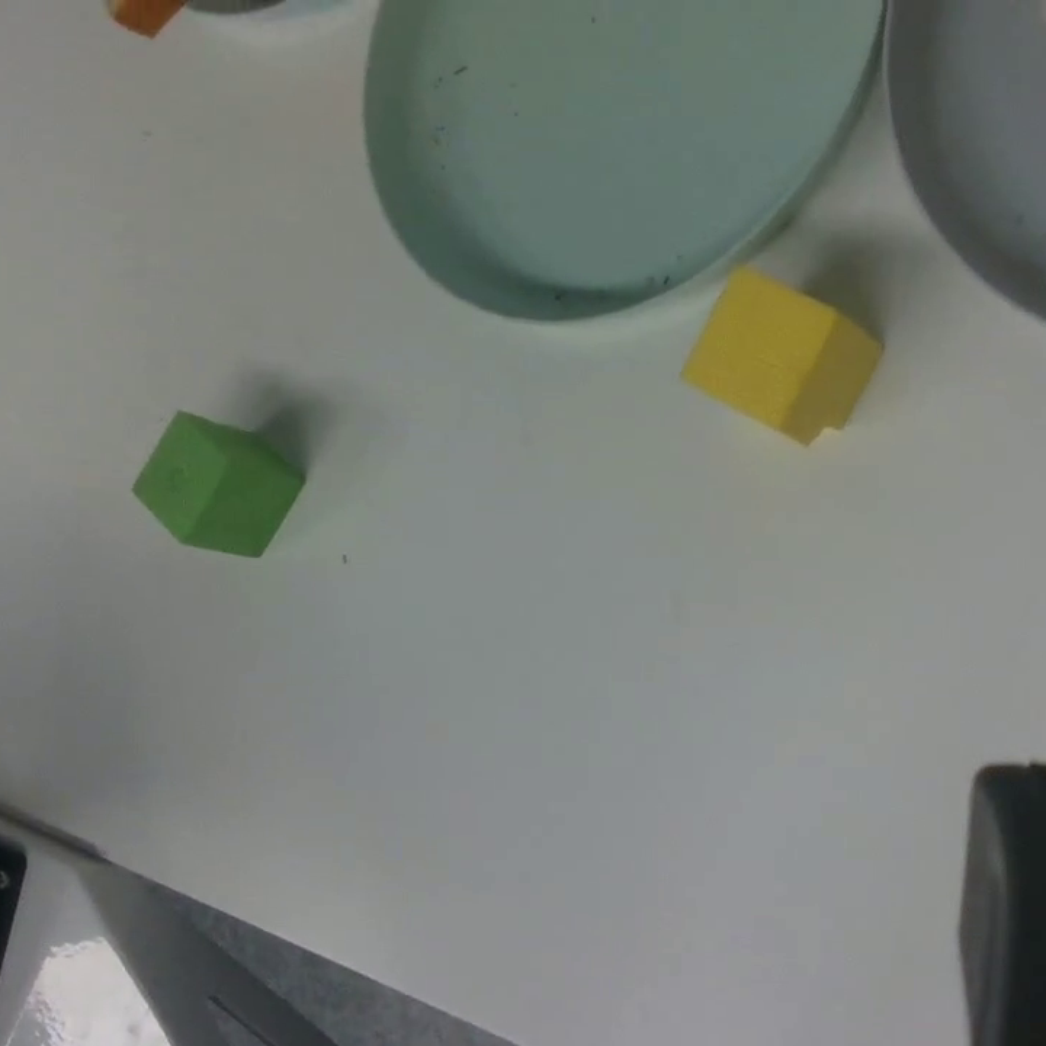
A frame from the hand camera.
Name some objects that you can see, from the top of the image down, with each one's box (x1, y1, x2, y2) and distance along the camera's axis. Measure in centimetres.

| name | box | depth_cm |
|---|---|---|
| light green plate | [365, 0, 882, 320] | 43.1 |
| yellow cube | [683, 267, 882, 445] | 33.9 |
| green cube | [134, 411, 304, 558] | 44.1 |

